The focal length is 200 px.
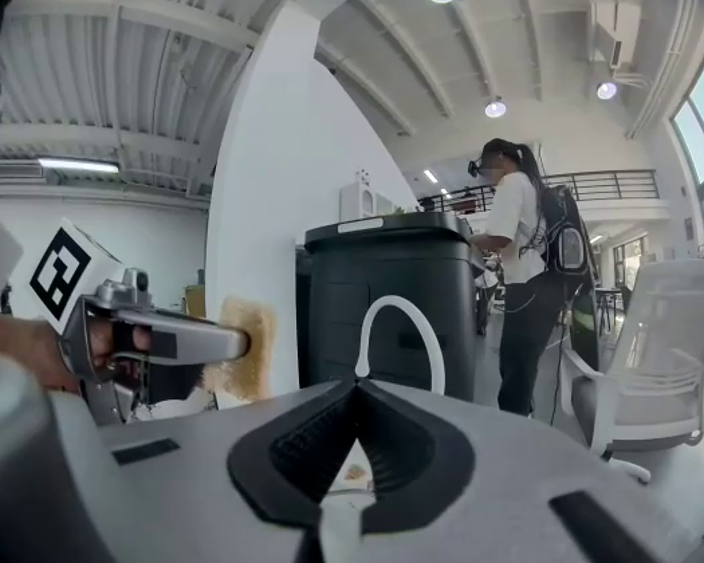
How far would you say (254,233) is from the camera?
0.535 m

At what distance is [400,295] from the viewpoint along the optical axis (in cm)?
52.0

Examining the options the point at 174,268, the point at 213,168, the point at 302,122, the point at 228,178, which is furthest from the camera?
the point at 174,268

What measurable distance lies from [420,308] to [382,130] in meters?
6.714

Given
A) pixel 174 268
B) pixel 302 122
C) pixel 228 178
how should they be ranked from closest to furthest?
pixel 228 178 → pixel 302 122 → pixel 174 268

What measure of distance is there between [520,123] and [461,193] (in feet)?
8.803

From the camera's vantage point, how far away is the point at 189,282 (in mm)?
2959

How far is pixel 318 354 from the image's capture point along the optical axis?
66.6 cm

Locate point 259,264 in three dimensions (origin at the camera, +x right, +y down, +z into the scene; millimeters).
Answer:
(-265, -48, 550)

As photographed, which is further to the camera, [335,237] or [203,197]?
[203,197]

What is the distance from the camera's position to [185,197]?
8.745 ft

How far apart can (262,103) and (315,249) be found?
1.774 feet

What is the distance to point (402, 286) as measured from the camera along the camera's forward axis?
1.698 feet

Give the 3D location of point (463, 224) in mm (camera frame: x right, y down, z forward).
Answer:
(286, -147, 466)

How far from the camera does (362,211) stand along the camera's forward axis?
2.000m

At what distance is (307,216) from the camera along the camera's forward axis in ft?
5.669

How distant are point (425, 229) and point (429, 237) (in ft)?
0.122

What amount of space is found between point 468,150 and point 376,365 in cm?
649.9

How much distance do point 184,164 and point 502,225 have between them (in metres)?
3.403

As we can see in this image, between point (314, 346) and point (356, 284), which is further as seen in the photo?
point (314, 346)

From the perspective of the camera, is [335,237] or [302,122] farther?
[302,122]

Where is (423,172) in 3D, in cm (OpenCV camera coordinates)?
(224.9, -349.4, 573.5)

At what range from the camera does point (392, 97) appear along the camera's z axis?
416.5 centimetres
